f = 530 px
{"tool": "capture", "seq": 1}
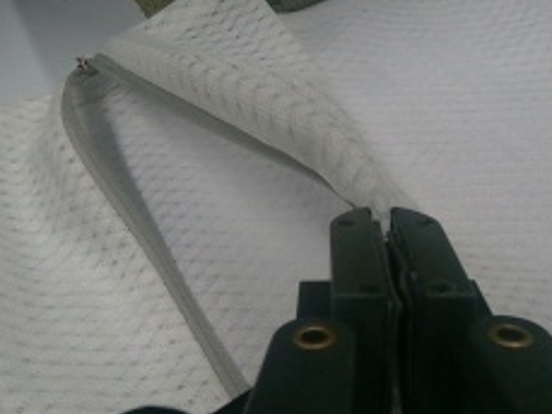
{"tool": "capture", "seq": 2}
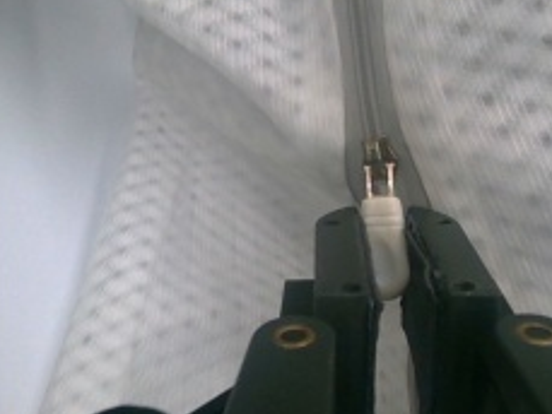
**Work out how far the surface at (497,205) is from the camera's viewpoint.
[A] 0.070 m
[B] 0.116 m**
B

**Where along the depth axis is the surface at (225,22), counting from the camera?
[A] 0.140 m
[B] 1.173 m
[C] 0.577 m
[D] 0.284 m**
A

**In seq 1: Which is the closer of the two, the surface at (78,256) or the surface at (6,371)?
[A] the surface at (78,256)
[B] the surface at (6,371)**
B

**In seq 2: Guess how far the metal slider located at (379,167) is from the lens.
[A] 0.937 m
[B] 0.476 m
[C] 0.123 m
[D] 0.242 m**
C

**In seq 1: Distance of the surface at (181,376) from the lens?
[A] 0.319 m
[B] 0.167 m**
B

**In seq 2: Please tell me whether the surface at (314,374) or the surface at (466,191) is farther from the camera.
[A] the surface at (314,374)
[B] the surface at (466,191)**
B

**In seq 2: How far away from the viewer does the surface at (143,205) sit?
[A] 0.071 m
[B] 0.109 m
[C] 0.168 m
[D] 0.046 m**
C

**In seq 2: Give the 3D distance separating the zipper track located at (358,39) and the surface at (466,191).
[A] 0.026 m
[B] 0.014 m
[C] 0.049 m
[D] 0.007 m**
C

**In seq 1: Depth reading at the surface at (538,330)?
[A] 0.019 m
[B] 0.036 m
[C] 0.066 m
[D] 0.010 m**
C

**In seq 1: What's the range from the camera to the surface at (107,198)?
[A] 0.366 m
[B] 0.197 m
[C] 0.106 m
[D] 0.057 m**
B

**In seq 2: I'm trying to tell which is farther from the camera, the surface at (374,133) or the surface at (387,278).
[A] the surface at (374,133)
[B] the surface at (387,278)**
A

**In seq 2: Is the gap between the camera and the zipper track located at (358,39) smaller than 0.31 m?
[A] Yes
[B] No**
A

